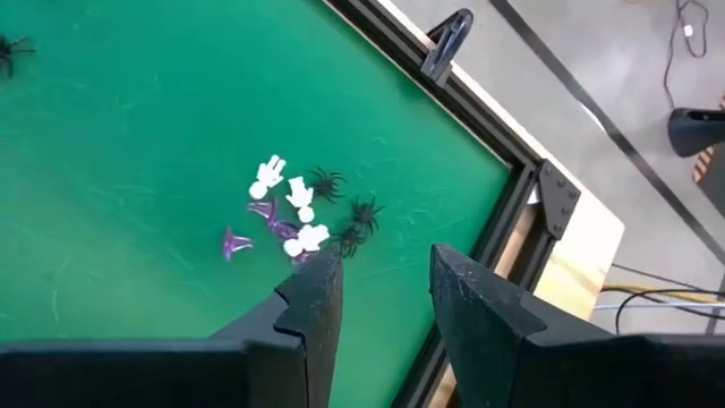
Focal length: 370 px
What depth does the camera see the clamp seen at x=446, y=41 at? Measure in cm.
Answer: 31.6 centimetres.
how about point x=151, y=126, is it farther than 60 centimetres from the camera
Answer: No.
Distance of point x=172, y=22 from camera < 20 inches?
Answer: Yes.
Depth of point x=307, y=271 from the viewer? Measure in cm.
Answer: 8.5 centimetres.
